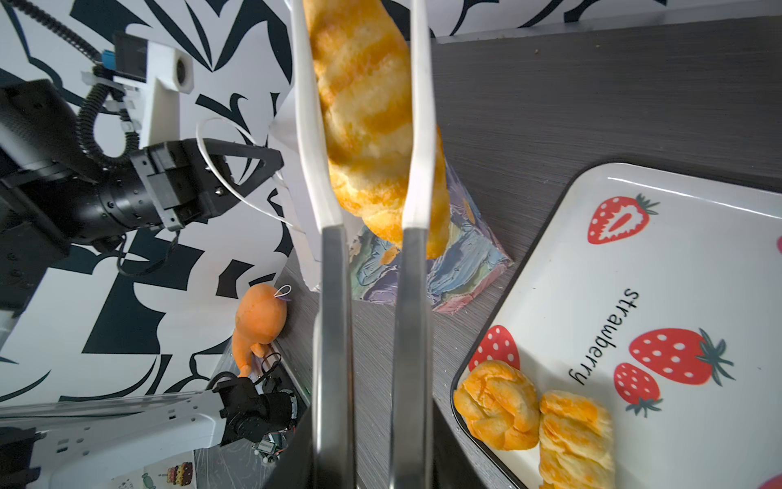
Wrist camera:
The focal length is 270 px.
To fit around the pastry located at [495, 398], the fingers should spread 86 mm.
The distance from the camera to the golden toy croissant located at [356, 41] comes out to 102 mm.
